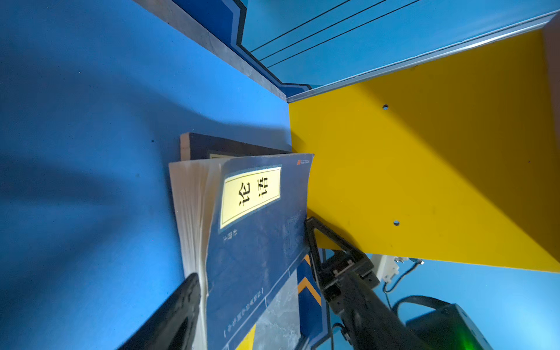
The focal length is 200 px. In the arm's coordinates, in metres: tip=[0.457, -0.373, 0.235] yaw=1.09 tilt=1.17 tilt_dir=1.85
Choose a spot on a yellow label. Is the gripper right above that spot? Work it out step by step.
Yellow label: at (251, 188)
Spot straight below the gripper: (182, 268)
Offset right in the image ≈ 0.030 m
Offset up in the image ≈ 0.049 m
Image right, in the arm's axes = (cos(yaw), sin(yaw)) = (cos(1.09), sin(1.09)) = (0.462, 0.887)
Image up, in the arm's axes = (-sin(yaw), cos(yaw)) = (-0.887, 0.462)
Move = offset right × image right + offset up × image up = 0.030 × (0.462, 0.887) + 0.049 × (-0.887, 0.462) = (-0.030, 0.049) m
New position = tip + move = (0.457, -0.373) + (-0.030, 0.049) = (0.427, -0.324) m
Length of the move = √((-0.030)² + 0.049²) = 0.057 m
Lined up (within 0.02 m)? 0.057 ≥ 0.02, so no
